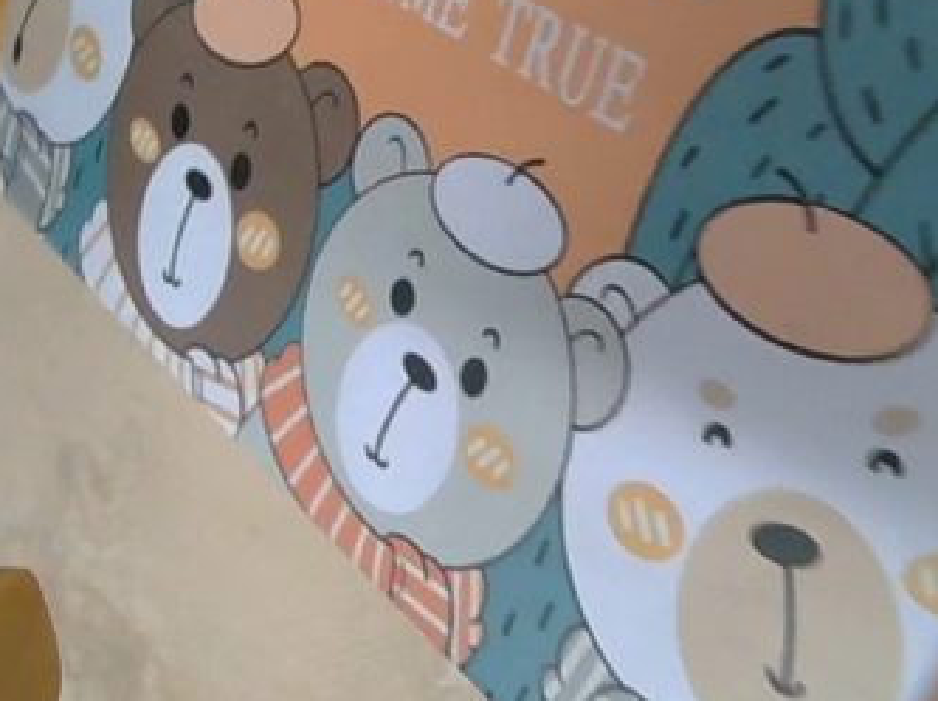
From the fingertips, the distance to the box at (x=674, y=60) comes to 51 mm.
